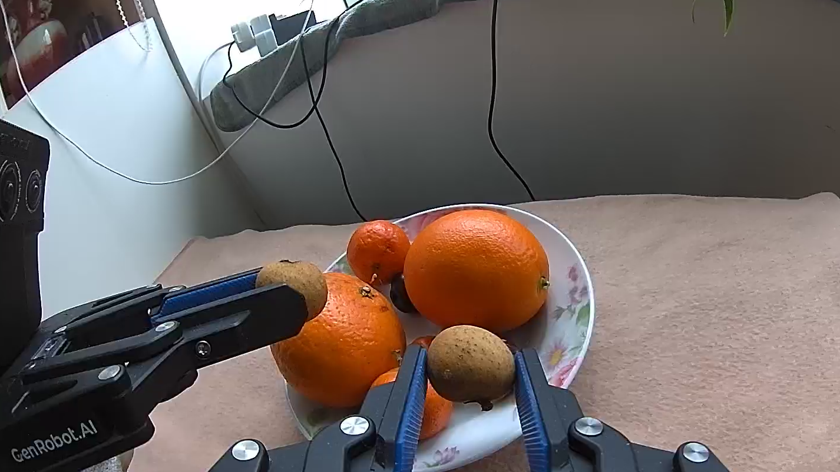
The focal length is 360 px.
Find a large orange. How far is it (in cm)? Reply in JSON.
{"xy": [475, 267], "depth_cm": 16.1}
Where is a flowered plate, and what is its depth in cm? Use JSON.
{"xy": [560, 331], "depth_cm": 16.7}
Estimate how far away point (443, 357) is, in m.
0.111
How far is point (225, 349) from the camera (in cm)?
8.9
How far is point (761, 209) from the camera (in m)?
0.206
